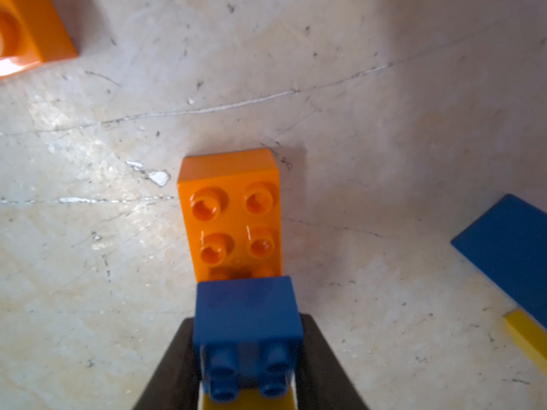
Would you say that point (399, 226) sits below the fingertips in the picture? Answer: No.
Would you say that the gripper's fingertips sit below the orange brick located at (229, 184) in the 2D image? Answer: Yes.
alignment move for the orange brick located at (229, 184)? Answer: Left: 0.005 m and up: 0.049 m.
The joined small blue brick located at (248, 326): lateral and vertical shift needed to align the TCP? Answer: Right: 0.001 m and up: 0.017 m.
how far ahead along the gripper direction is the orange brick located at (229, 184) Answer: About 0.014 m.
